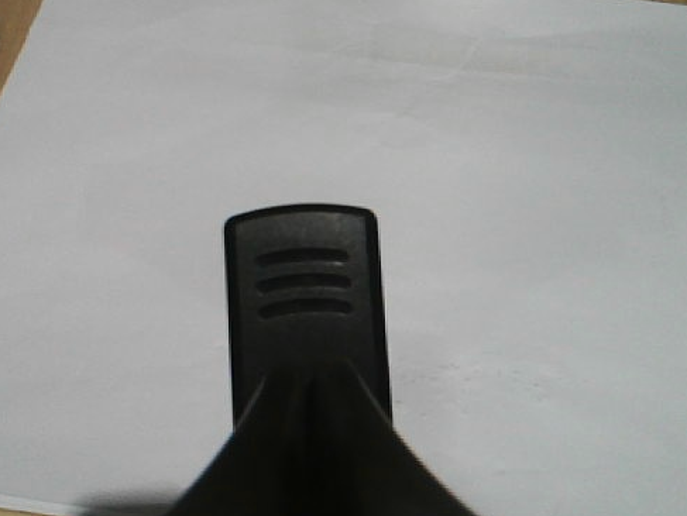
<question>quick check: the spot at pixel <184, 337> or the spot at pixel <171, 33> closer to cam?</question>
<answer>The spot at pixel <184, 337> is closest.</answer>
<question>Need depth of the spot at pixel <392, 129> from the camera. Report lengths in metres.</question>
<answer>Close to 0.248 m.</answer>
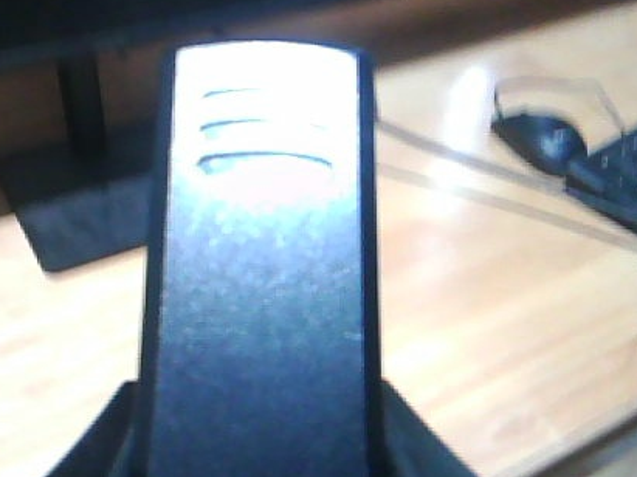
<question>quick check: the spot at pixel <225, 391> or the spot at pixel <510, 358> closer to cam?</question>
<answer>The spot at pixel <225, 391> is closest.</answer>
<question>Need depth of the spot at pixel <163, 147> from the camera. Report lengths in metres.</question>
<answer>Close to 0.104 m.</answer>
